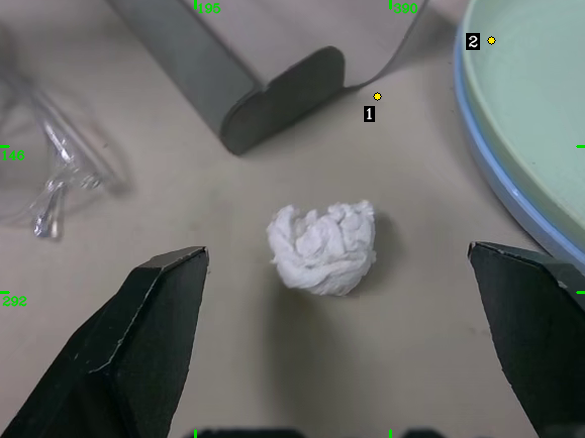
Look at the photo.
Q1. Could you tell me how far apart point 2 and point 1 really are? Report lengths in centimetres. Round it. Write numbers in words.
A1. Five centimetres.

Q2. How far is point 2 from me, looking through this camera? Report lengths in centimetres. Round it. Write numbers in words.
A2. Seventeen centimetres.

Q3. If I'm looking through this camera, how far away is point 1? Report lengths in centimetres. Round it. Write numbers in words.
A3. Seventeen centimetres.

